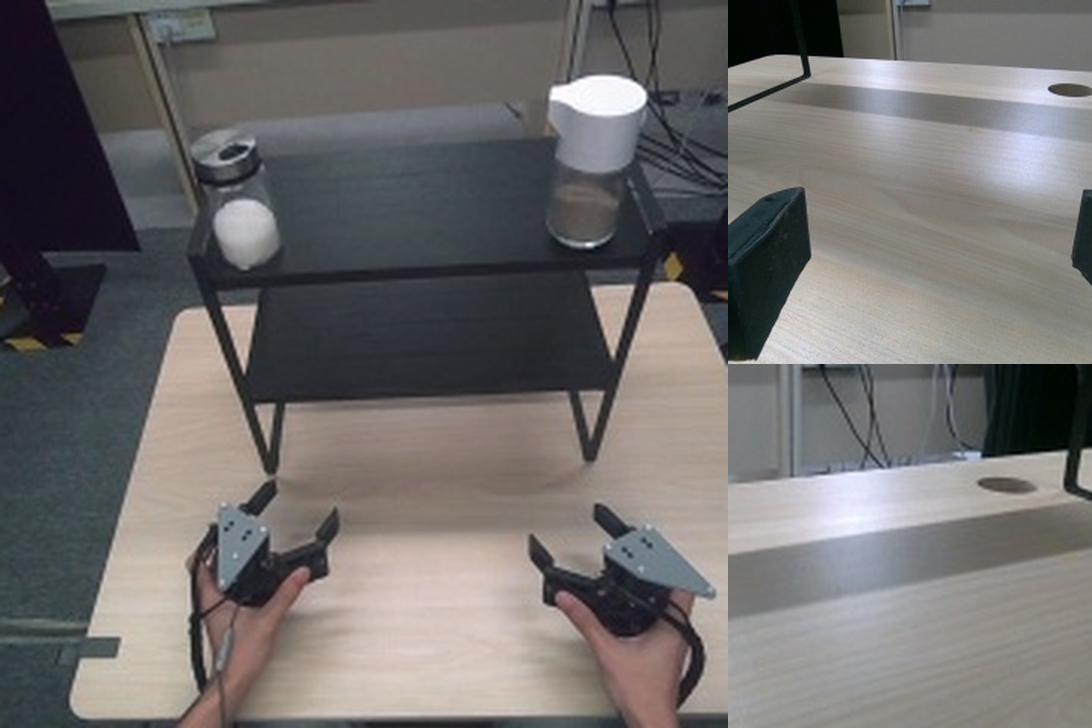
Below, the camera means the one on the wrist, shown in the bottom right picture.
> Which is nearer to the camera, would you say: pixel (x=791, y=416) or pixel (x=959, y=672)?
Comparing pixel (x=791, y=416) and pixel (x=959, y=672), the smaller distance from the camera belongs to pixel (x=959, y=672).
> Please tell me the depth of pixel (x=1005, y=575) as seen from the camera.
Relative to the camera, pixel (x=1005, y=575) sits at a depth of 27.6 centimetres.
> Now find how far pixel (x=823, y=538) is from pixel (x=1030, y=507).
Taking depth into account, pixel (x=1030, y=507) and pixel (x=823, y=538) are 14.0 centimetres apart.
